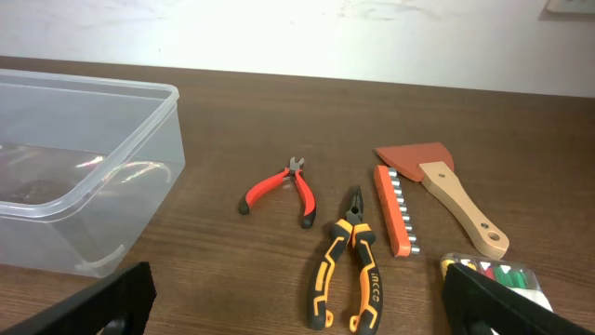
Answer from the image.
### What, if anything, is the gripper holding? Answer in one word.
Nothing

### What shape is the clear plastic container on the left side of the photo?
It is a rectangular, open-topped box with rounded corners.

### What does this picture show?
A gripper's view of a dark wooden table with a clear plastic bin on the left and two pairs of pliers, a red-bladed scraper-like tool with a wooden handle, an orange holder of metal bits and a small clear package on the right.

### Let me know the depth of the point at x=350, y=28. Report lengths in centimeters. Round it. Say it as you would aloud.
Fifty-four centimetres

